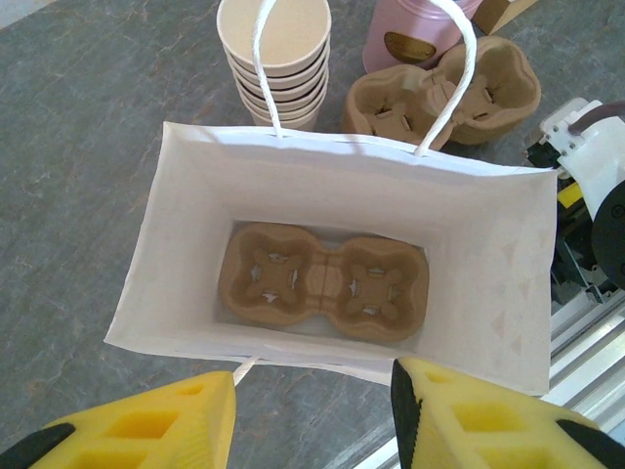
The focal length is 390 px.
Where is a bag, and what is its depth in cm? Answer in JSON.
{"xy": [480, 217], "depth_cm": 25.7}
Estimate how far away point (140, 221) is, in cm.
46.1
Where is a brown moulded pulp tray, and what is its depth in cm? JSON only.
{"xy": [280, 278], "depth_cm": 44.3}
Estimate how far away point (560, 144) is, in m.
0.24
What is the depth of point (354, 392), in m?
0.43
